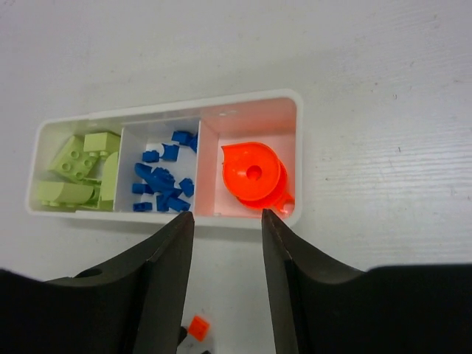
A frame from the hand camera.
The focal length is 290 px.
Distance from the fingertips to the orange square: seventeen centimetres.
